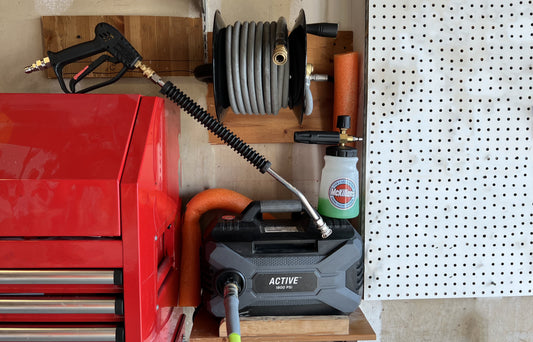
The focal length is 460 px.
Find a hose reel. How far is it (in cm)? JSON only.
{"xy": [262, 66], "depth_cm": 99.4}
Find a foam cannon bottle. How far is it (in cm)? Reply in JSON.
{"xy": [336, 170], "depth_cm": 106.7}
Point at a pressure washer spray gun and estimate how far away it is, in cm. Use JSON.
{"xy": [169, 89], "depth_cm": 98.8}
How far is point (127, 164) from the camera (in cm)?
83.7
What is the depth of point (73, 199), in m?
0.81
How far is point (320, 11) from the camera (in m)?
1.16
